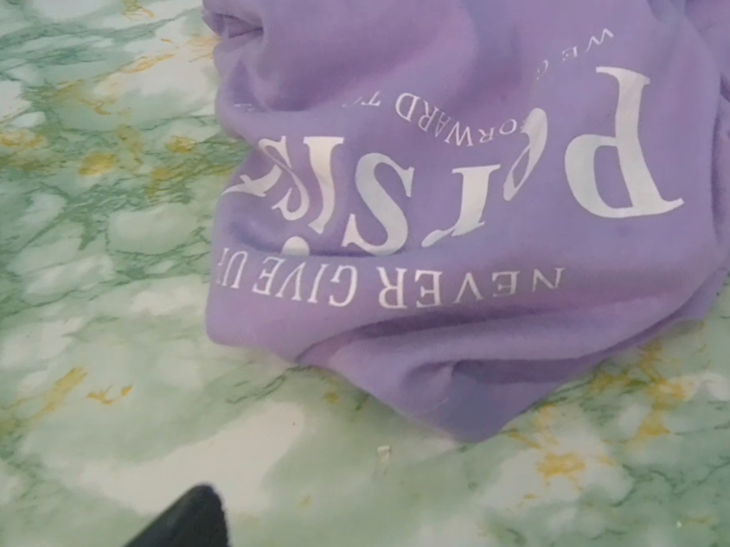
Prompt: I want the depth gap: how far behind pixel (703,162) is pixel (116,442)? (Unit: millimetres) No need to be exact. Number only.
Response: 50

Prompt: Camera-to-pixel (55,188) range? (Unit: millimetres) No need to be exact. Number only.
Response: 276

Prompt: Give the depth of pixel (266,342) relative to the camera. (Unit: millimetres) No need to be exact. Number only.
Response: 184

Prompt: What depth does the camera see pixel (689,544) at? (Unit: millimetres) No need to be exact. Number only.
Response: 148

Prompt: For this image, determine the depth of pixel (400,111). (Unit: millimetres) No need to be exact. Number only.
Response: 195

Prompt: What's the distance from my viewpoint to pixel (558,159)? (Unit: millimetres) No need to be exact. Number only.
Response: 156

